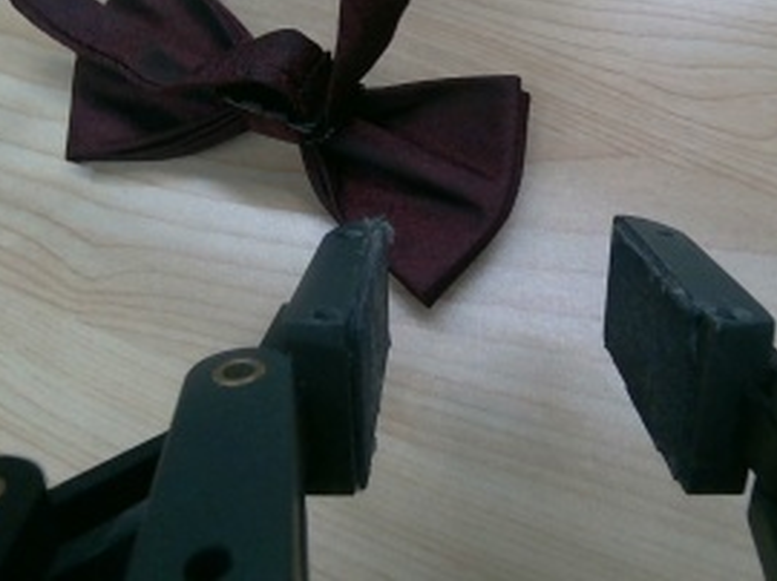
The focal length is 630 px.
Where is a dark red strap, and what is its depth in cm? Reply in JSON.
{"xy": [185, 84], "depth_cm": 13.3}
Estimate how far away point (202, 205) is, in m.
0.16
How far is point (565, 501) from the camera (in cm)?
13.5
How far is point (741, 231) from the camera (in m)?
0.15
